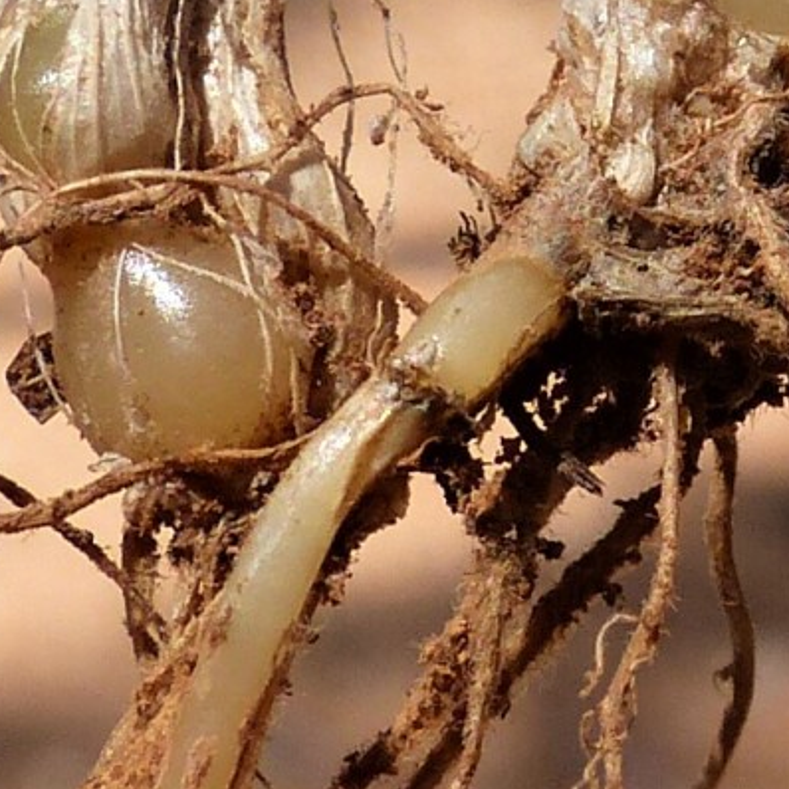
Operator: need width of the bulbous swollen bulb at 167,341
Robot: 0.9 centimetres.
Operator: For this image, determine the depth of the thin white root at 314,524.
a. 10.1 centimetres
b. 6.7 centimetres
Robot: a. 10.1 centimetres
Operator: How far does the bulbous swollen bulb at 167,341 lie from the point of view of this shot?
a. 1.1 centimetres
b. 10.5 centimetres
c. 4.9 centimetres
d. 2.3 centimetres
Robot: b. 10.5 centimetres
Operator: The thin white root at 314,524 is how far from the bulbous swollen bulb at 167,341?
Robot: 0.9 centimetres.
